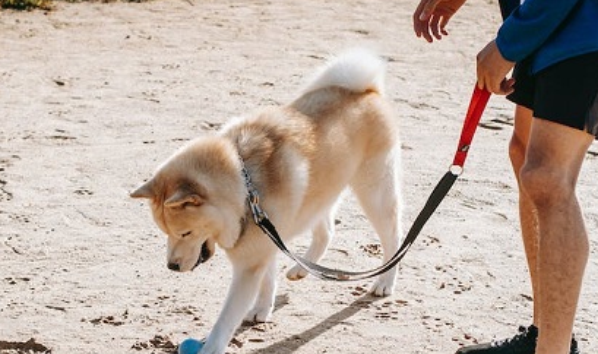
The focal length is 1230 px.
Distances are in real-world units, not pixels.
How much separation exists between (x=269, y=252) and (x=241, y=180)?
307 mm

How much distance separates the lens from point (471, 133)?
3926mm

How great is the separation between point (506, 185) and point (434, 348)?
1.93 m

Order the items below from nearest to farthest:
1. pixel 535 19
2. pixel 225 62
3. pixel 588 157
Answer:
pixel 535 19, pixel 588 157, pixel 225 62

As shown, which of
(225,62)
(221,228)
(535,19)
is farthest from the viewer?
(225,62)

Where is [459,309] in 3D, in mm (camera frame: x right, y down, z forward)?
(640, 527, 4876)

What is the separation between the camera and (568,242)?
3.69 meters

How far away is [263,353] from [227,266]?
866 mm

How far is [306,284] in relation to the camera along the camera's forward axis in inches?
204

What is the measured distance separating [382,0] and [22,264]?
558 cm

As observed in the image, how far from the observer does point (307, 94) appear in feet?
16.2

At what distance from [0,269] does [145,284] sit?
24.0 inches

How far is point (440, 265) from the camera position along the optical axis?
530 centimetres

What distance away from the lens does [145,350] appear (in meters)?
4.44

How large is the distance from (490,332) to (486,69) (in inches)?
55.6

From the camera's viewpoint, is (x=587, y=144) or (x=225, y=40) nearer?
(x=587, y=144)

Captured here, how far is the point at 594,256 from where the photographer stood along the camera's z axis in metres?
5.42

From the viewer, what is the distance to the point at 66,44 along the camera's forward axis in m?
8.38

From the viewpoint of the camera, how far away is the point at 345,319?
480 centimetres

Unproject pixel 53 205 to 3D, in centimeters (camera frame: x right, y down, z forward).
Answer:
(-115, 13, 571)

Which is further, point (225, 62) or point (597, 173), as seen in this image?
point (225, 62)

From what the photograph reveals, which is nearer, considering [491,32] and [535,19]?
[535,19]

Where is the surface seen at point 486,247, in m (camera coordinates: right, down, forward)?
(0.83, 0.32, 5.48)
